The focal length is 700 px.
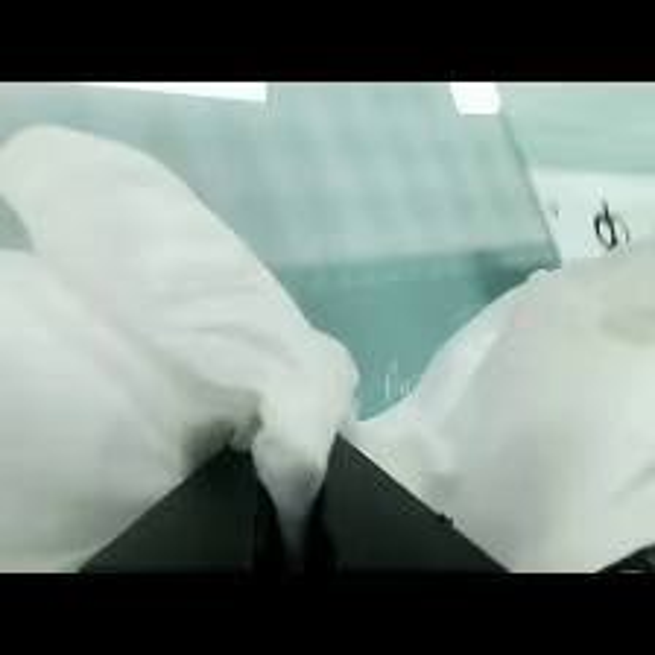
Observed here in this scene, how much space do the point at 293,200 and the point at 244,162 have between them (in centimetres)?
5.8

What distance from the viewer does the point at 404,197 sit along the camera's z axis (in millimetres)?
754

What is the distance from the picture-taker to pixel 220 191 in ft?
2.031

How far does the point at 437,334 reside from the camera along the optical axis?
0.711 metres

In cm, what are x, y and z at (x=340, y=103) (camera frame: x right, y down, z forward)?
(3.7, -25.0, 74.5)

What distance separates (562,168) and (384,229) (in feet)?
1.063

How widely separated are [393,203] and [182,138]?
0.238 meters

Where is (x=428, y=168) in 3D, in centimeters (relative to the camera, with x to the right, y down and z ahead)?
(13.9, -19.3, 79.4)

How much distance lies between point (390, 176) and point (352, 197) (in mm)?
66

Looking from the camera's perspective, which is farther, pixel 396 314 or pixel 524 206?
pixel 524 206

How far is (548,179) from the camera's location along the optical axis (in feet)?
2.864

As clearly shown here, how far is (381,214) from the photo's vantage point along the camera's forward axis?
72.7 cm

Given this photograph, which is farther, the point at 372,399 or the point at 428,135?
the point at 428,135

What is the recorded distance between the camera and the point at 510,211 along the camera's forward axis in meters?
0.861

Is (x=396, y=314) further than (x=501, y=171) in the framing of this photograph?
No

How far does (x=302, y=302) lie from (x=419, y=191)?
23.2 cm

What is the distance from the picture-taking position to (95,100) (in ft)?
1.904

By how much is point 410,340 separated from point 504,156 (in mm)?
346

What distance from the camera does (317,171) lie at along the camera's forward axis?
699 millimetres

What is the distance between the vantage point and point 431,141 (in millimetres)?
813

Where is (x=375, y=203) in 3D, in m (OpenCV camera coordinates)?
(0.073, -0.141, 0.728)
